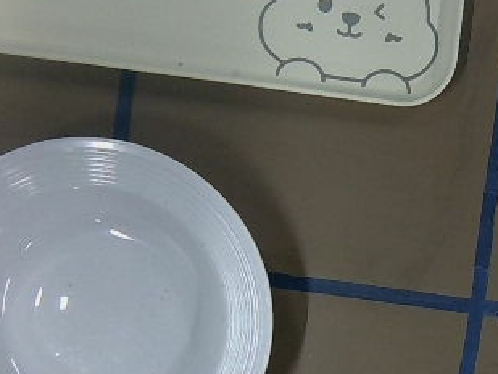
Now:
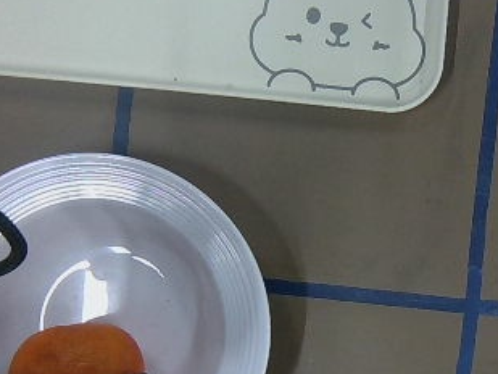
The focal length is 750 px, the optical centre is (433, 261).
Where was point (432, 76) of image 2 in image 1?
[445, 71]
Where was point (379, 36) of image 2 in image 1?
[392, 28]
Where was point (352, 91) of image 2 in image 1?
[362, 83]
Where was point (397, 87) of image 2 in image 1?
[408, 81]
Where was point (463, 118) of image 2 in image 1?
[474, 115]
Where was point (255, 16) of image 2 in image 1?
[265, 3]
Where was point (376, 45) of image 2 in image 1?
[388, 37]
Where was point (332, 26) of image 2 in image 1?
[344, 16]
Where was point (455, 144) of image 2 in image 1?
[465, 141]
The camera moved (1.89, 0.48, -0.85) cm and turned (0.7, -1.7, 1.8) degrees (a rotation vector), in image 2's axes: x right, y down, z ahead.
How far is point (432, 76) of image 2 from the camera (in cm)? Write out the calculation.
Same point in image 1: (445, 71)
Lens distortion: small
Without the rotation = (445, 71) rotated by (-0.7, 1.7, -1.8) degrees = (461, 80)
Shift in x = 461 - 432 = 29 px
Pixels from centre = 461 - 433 = 28 px
Depth = (focal length * move right - pixels from centre * move ahead) / shift = (750 * 1.89 - 28 * (-0.85)) / 29 = (1417.5 - (-23.8)) / 29 = 1441.3 / 29 = 49.7 cm
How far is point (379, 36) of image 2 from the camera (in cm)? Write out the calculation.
Same point in image 1: (392, 28)
Lens distortion: small
Without the rotation = (392, 28) rotated by (-0.7, 1.7, -1.8) degrees = (407, 39)
Shift in x = 407 - 379 = 28 px
Pixels from centre = 407 - 433 = -26 px
Depth = (focal length * move right - pixels from centre * move ahead) / shift = (750 * 1.89 - (-26) * (-0.85)) / 28 = (1417.5 - 22.1) / 28 = 1395.4 / 28 = 49.8 cm
